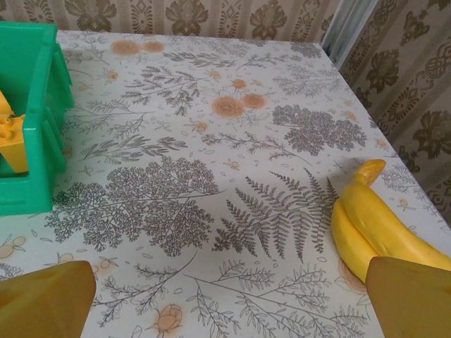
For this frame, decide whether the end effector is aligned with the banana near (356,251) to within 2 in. no
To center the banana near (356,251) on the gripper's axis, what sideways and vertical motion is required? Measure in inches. Move the gripper 4.4 in right and 3.7 in down.
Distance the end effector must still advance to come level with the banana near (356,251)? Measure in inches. Close to 4.4 in.
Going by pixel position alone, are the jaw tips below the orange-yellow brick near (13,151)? Yes.
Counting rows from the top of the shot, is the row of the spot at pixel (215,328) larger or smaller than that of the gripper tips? The row number is larger for the spot at pixel (215,328).
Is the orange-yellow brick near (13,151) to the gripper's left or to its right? Left.
